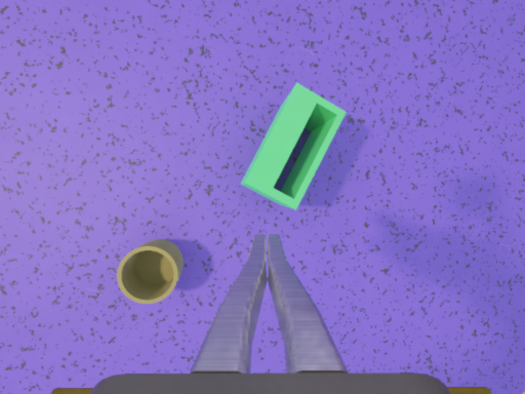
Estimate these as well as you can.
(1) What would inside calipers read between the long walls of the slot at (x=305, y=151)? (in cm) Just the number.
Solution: 2
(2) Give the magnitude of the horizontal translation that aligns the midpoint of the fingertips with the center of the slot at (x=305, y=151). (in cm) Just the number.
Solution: 8
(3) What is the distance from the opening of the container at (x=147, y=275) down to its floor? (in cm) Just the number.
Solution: 4
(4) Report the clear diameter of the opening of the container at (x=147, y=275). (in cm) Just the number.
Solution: 5
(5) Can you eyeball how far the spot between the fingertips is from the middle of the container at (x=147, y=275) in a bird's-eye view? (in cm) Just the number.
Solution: 11
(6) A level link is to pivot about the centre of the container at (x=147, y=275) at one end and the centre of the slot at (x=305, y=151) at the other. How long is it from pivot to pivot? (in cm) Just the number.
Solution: 19
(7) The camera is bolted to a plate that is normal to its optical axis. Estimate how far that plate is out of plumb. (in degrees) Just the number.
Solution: 82
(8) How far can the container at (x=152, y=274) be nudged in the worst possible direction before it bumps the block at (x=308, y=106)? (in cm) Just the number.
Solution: 10
